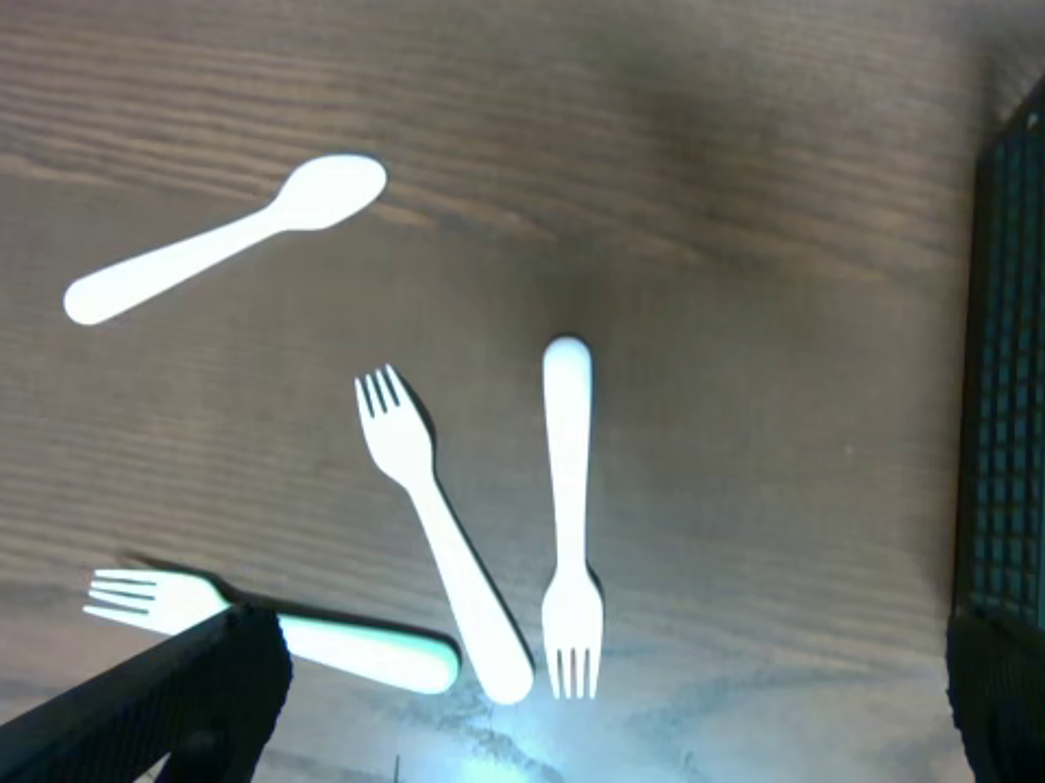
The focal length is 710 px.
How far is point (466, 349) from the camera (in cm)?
33.2
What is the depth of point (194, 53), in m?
0.352
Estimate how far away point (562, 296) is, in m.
0.337
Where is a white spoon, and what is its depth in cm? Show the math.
Pixel: (336, 183)
Edge pixels: (75, 320), (377, 164)
Apparent size = sqrt((377 - 75)**2 + (320 - 164)**2) = 340 px
Physical size ~ 15.9 cm
Distance = focal length * physical size / apparent size = 710 * 15.9 / 340 = 33.2 cm
